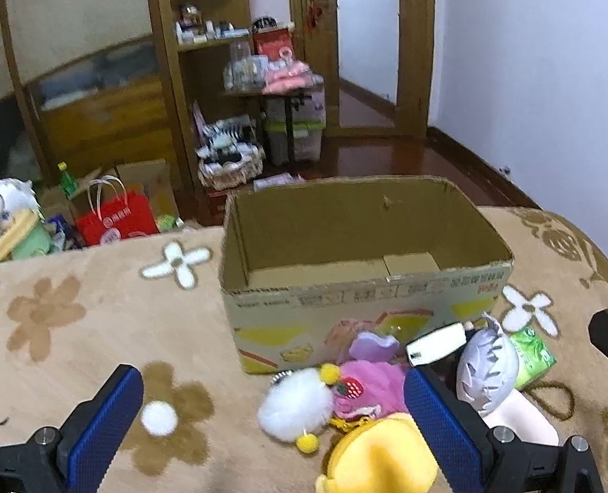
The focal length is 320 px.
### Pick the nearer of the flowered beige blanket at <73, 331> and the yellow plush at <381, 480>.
The yellow plush.

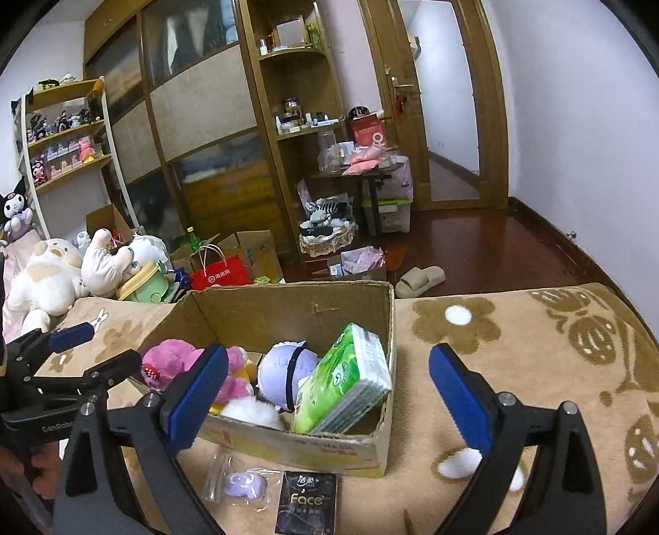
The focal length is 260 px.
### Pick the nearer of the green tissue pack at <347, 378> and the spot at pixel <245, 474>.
The green tissue pack at <347, 378>.

